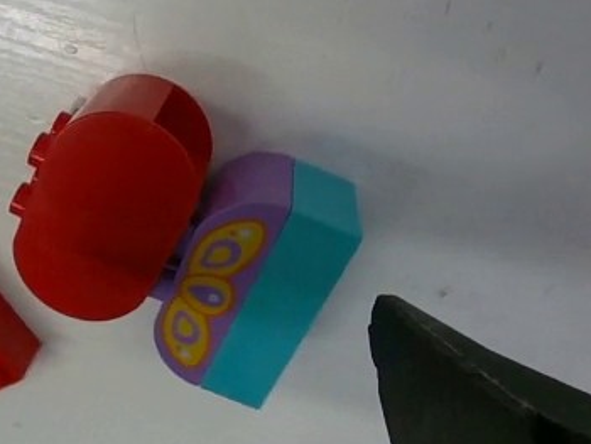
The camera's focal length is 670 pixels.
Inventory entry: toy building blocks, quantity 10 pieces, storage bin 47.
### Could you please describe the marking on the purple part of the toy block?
It has a yellow and orange design with rounded shapes that resembles a pair of wings.

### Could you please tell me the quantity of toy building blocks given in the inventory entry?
The inventory entry gives a quantity of 10 pieces.

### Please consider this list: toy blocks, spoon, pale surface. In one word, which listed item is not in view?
Spoon

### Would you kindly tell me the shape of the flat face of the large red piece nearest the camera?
An elongated shape with rounded ends

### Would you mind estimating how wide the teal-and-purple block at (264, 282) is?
39 millimeters

